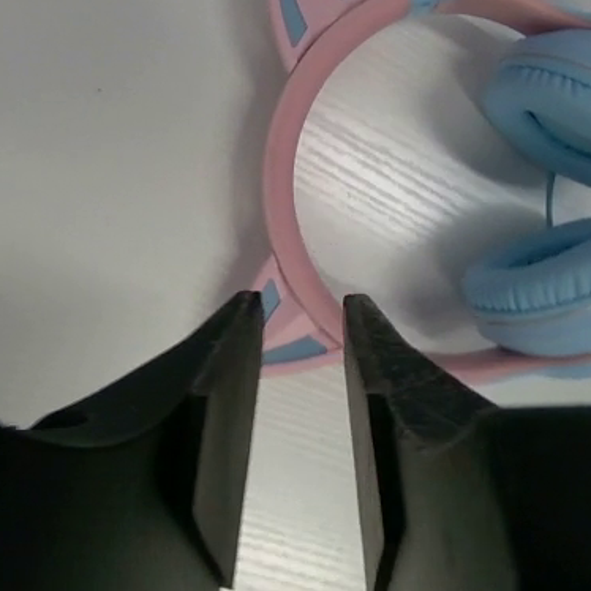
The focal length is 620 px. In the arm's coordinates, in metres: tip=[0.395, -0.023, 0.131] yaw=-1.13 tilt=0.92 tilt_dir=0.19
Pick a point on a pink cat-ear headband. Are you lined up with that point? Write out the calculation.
Pink cat-ear headband: pixel (282, 165)
Spot straight below the gripper: (226, 273)
Error right in the image ~ 0.018 m
Error up in the image ~ 0.043 m
Image right, in the arm's axes = (cos(yaw), sin(yaw)) = (cos(-1.13), sin(-1.13)) = (0.427, -0.904)
Image up, in the arm's axes = (-sin(yaw), cos(yaw)) = (0.904, 0.427)
Move = error right * image right + error up * image up = 0.018 * (0.427, -0.904) + 0.043 * (0.904, 0.427) = (0.047, 0.002) m
Goal = tip + move = (0.395, -0.023) + (0.047, 0.002) = (0.442, -0.021) m
Distance to move = sqrt(0.047**2 + 0.002**2) = 0.047 m
Lined up (within 0.02 m)? 0.047 >= 0.02, so no
